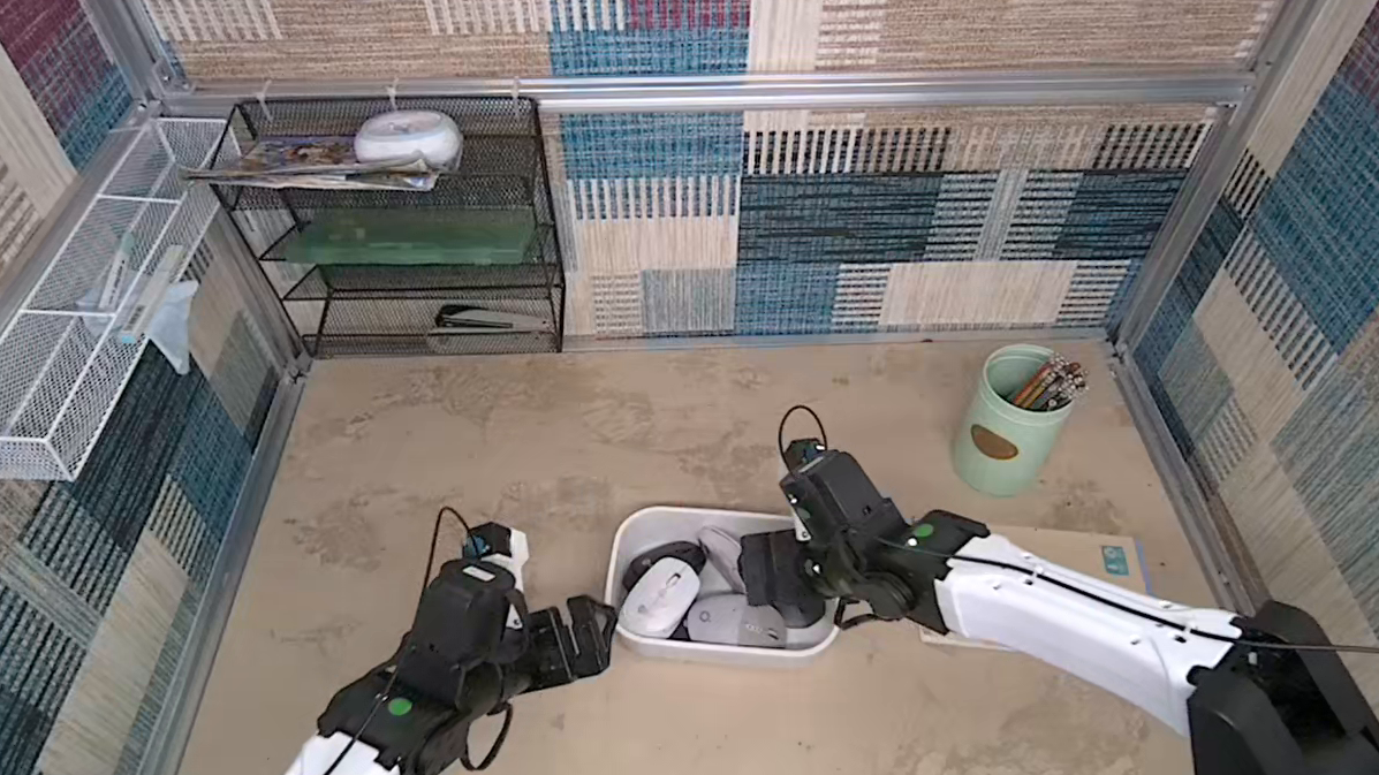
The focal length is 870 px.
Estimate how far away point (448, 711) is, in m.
0.598
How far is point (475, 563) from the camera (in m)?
0.669
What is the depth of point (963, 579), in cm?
59.6
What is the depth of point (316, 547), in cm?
102.6
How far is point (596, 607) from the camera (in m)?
0.763
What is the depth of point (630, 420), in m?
1.144
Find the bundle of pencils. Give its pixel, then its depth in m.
(1057, 382), 0.941 m
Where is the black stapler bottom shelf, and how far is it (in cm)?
(482, 316), 111.6 cm
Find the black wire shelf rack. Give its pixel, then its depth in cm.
(356, 282), 117.1 cm
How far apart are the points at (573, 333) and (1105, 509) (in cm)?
73.3
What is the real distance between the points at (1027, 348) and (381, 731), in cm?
79.5
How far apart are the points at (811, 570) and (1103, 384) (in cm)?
65.6
